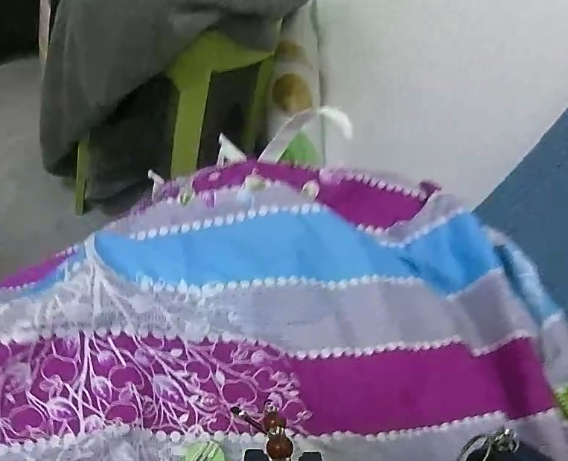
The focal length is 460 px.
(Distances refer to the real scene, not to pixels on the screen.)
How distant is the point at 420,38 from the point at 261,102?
1.102 feet

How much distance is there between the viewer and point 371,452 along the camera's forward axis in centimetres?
26.8

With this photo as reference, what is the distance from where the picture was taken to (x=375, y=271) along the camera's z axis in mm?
358

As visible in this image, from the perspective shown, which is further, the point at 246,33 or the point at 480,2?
the point at 246,33

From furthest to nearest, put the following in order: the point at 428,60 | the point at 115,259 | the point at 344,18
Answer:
the point at 344,18 → the point at 428,60 → the point at 115,259

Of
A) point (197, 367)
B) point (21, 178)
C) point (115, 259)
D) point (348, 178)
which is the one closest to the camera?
point (197, 367)

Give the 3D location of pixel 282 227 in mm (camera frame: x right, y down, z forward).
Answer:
(-1, -3, 360)

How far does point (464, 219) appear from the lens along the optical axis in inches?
15.15

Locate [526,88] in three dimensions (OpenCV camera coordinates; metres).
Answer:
(0.250, -0.165, 0.423)

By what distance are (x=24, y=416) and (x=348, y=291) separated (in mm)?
245

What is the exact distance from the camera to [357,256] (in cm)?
36.2

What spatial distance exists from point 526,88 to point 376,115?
29.1cm

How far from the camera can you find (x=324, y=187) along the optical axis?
0.41 meters

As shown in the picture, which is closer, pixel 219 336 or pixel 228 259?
pixel 219 336

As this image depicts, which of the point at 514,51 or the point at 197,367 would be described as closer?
the point at 197,367

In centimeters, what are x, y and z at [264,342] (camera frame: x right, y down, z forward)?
(-1.3, 7.4, 29.6)

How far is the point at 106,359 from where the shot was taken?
25.5cm

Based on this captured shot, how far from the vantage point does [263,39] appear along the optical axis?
0.61m

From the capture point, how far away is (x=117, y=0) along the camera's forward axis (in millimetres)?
543

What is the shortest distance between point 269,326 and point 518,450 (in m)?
0.21

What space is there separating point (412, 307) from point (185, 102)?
448 millimetres

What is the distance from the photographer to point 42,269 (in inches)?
18.39

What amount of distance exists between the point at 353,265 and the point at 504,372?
15.0cm
